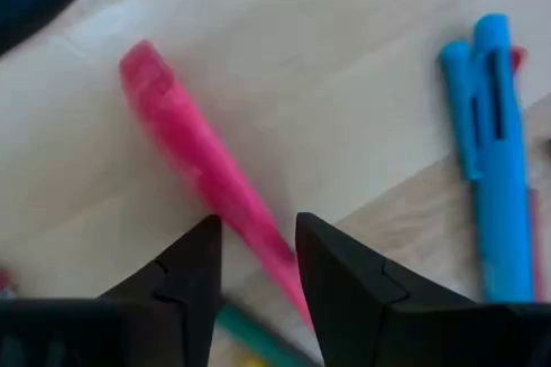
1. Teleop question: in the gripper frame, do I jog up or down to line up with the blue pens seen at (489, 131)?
up
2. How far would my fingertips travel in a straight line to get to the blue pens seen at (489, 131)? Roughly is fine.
roughly 0.08 m
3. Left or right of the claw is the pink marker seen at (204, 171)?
left
